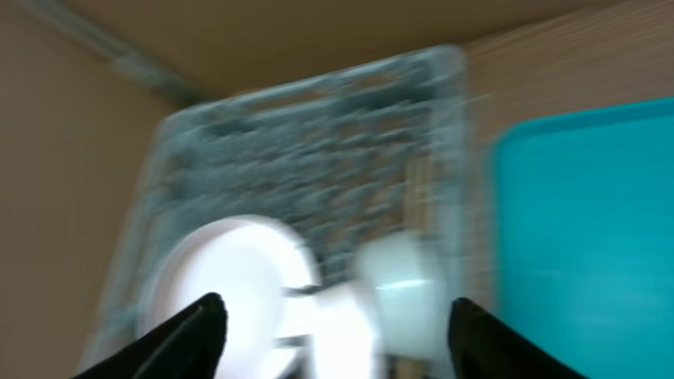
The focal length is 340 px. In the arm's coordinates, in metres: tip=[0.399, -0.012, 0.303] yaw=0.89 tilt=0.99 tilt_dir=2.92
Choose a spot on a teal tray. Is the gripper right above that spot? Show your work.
Teal tray: at (583, 163)
Spot straight below the gripper: (512, 325)
Gap right in the picture ≈ 0.090 m
Gap up in the picture ≈ 0.148 m
Picture right, in the arm's axes = (cos(yaw), sin(yaw)) = (cos(0.89), sin(0.89)) = (0.629, 0.777)
Picture up, in the arm's axes = (-sin(yaw), cos(yaw)) = (-0.777, 0.629)
Move = gap right × picture right + gap up × picture up = 0.090 × (0.629, 0.777) + 0.148 × (-0.777, 0.629) = (-0.058, 0.163) m
Goal = tip + move = (0.399, -0.012) + (-0.058, 0.163) = (0.341, 0.151) m
Distance to move = √((-0.058)² + 0.163²) = 0.173 m
Lined up (within 0.02 m)? 0.173 ≥ 0.02, so no
